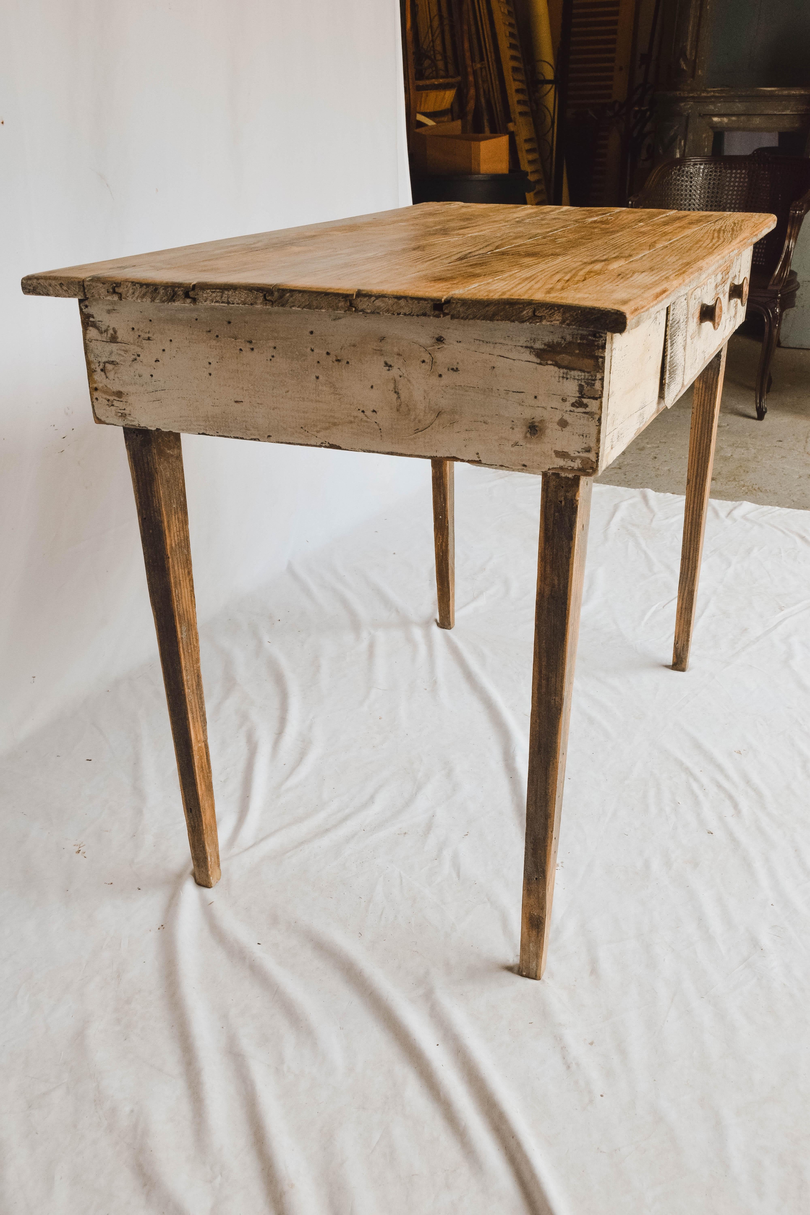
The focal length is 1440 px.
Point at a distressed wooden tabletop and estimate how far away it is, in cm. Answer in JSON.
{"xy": [441, 264], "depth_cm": 190.7}
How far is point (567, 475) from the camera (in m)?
1.779
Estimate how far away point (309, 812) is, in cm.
248.9
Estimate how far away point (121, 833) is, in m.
2.444
